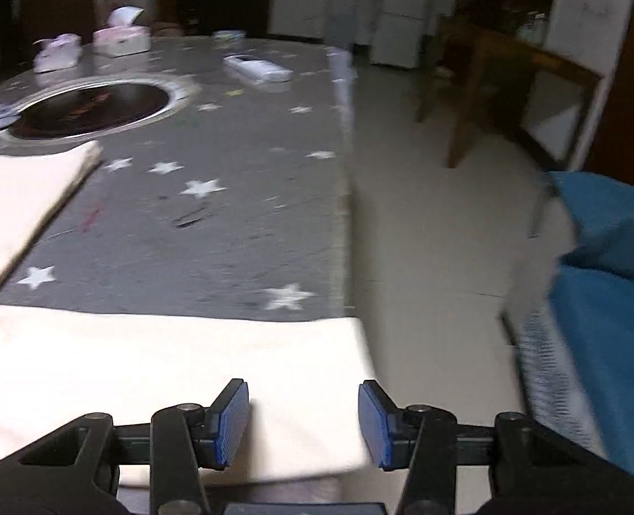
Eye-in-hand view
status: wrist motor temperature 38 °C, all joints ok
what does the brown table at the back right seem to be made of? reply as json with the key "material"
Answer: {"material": "wood"}
Could you check if the round black hob @ (94, 106) is closer to the camera than 0.4 m?
Answer: nope
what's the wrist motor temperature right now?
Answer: 38 °C
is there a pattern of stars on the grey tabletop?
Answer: yes, white stars
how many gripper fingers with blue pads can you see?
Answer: two
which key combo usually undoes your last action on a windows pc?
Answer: ctrl+z
